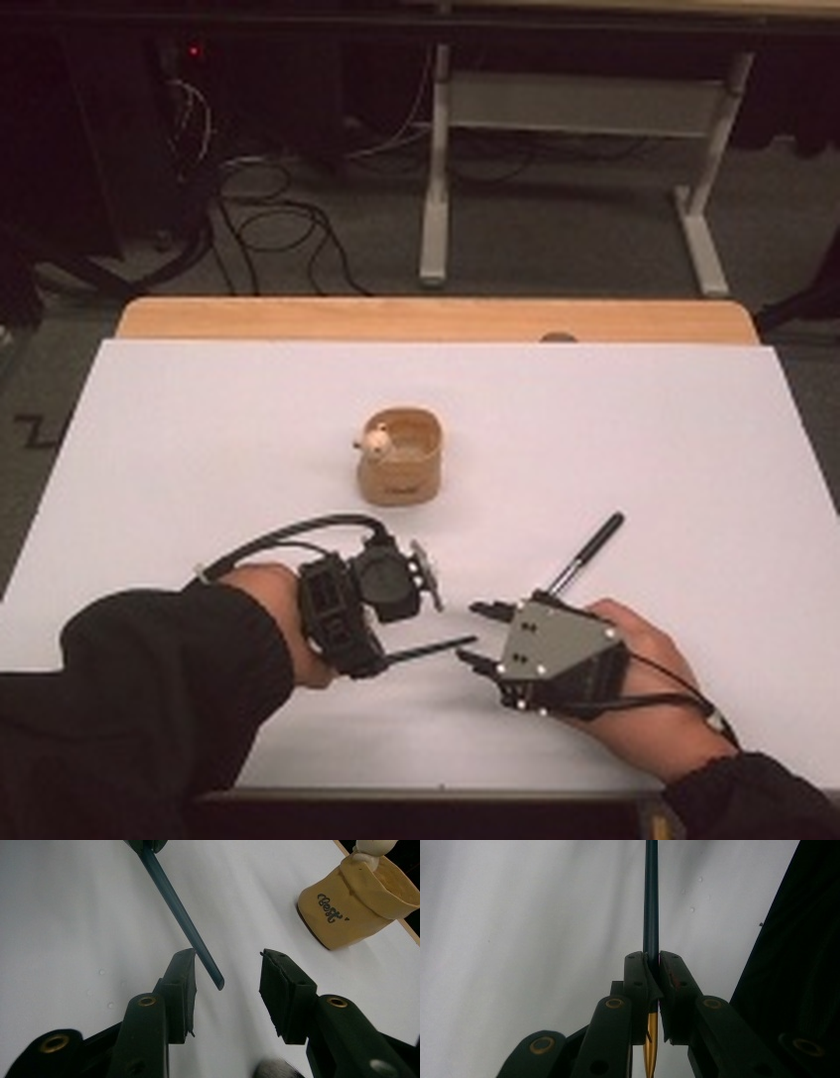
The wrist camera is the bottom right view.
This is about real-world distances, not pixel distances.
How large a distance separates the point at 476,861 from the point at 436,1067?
0.167 m

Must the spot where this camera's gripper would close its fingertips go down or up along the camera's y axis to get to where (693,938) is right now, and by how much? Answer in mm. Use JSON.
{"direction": "up", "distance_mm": 23}

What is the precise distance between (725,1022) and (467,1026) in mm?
194

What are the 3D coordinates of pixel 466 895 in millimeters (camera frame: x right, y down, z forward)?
(-119, -46, 154)

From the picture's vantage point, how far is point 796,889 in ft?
0.553

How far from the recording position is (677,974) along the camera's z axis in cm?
8.4

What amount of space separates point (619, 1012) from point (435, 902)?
174mm

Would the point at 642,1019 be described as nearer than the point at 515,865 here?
Yes

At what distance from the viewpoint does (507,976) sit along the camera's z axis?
6.45 inches

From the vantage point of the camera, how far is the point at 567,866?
0.152m

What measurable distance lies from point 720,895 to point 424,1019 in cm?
24.7

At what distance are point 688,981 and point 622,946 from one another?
88 mm

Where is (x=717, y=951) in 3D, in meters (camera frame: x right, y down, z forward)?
(0.067, -0.006, 0.165)

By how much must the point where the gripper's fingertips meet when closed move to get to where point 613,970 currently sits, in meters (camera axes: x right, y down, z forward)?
(-0.023, 0.001, 0.051)

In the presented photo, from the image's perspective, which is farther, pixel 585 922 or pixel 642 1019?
pixel 585 922

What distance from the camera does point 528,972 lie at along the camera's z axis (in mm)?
164

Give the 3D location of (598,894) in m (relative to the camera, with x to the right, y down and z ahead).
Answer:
(-0.023, -0.048, 0.156)

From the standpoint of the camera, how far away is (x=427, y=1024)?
16.9 centimetres

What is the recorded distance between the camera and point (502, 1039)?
17.2 cm

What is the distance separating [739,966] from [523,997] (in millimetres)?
170

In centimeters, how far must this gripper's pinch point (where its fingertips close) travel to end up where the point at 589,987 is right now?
6.9

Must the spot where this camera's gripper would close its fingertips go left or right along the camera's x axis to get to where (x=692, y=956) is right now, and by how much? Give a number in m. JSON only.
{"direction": "right", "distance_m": 0.037}

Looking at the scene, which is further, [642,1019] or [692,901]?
[692,901]

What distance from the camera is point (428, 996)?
0.542 feet

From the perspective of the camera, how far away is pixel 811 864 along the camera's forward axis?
0.544 ft
